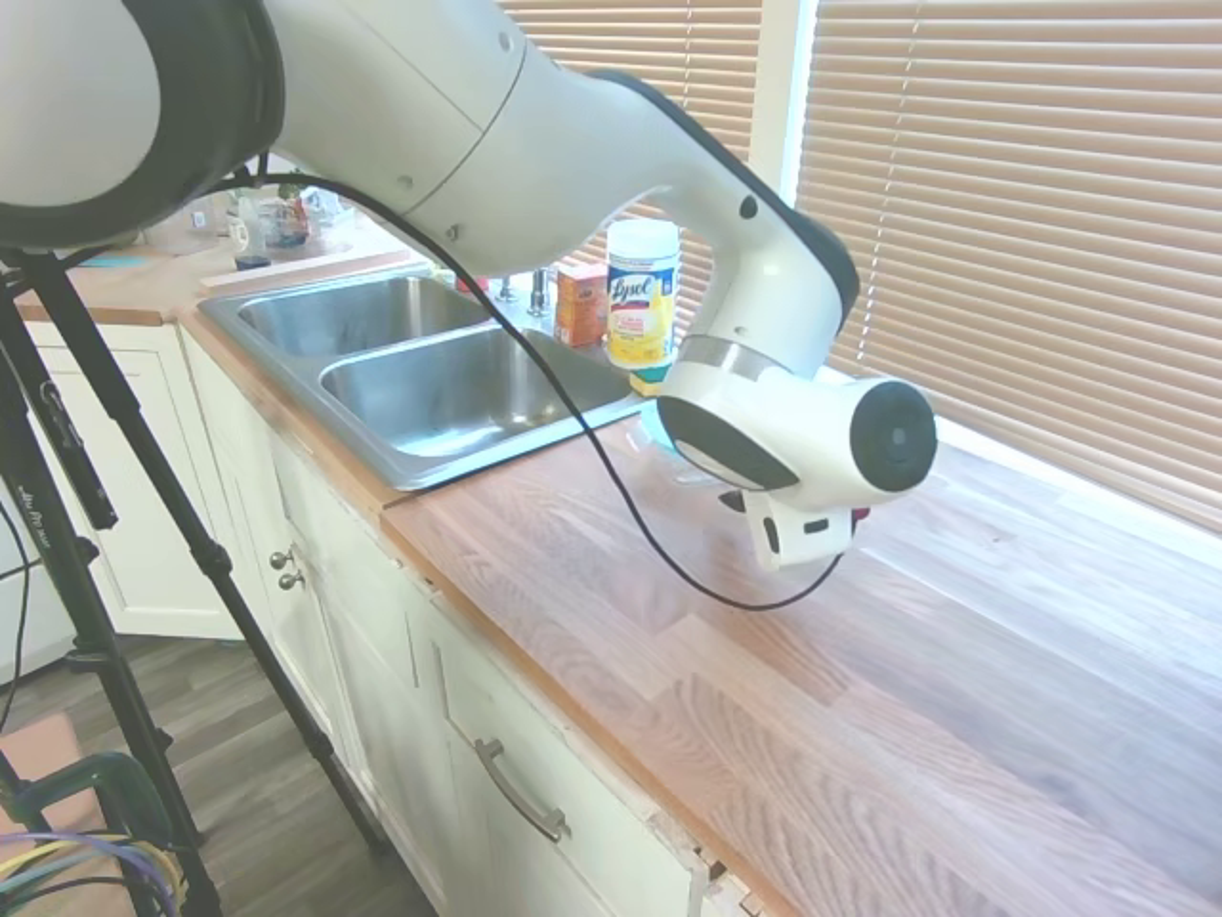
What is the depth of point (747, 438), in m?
0.485
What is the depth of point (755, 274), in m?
0.502
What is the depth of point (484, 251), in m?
0.355
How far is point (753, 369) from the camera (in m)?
0.483
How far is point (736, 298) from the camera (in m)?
0.502
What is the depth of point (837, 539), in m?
0.606
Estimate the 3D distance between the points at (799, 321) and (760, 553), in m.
0.258
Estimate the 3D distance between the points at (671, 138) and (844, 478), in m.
0.225
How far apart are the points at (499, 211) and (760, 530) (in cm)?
42.2
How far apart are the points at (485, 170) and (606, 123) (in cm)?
7.4
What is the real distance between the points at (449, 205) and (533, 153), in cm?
4.3
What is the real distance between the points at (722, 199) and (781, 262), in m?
0.067
